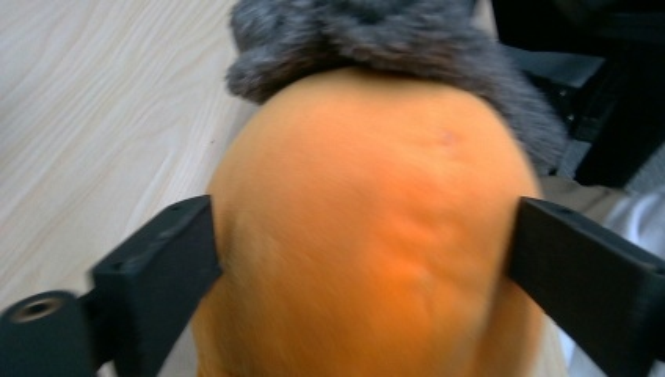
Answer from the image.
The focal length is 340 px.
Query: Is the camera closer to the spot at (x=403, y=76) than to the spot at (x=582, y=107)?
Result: Yes.
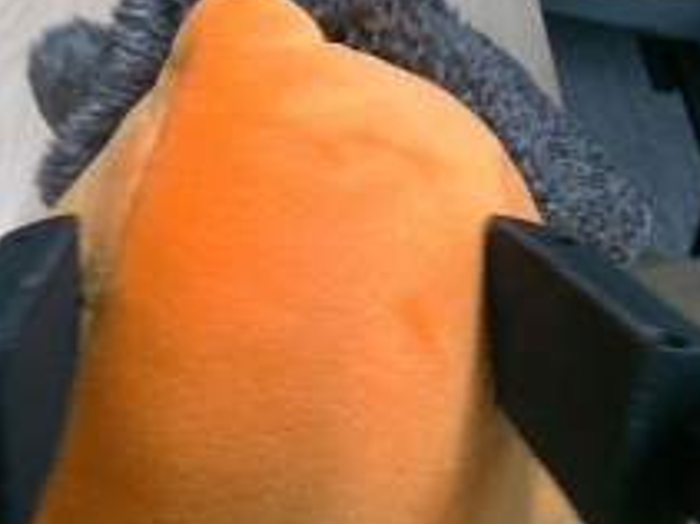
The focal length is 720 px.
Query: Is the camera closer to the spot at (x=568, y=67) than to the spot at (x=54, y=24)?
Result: No.
